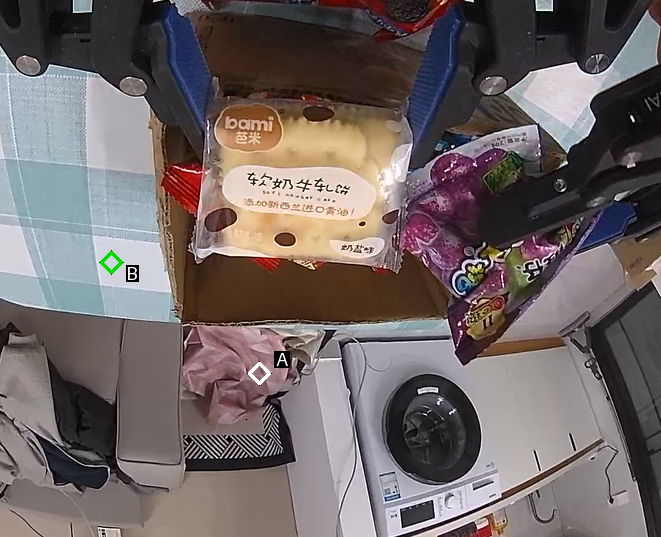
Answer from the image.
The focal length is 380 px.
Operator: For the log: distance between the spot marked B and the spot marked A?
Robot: approximately 1.59 m
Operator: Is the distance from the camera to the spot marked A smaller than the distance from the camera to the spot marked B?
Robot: no
